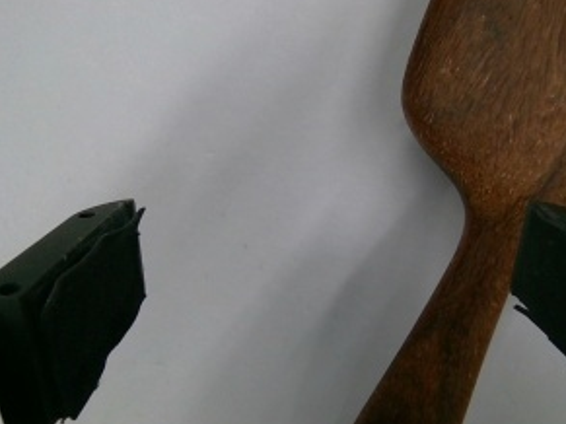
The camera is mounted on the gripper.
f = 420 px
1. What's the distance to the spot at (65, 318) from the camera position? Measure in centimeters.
roughly 6.8 cm
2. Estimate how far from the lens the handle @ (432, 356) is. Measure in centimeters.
roughly 11.3 cm
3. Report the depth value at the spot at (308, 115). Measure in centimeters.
roughly 15.0 cm
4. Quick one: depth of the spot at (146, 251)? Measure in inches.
roughly 6.1 in
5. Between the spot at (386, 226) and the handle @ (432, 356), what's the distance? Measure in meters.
roughly 0.046 m
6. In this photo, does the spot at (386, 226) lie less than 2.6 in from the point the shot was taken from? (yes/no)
no
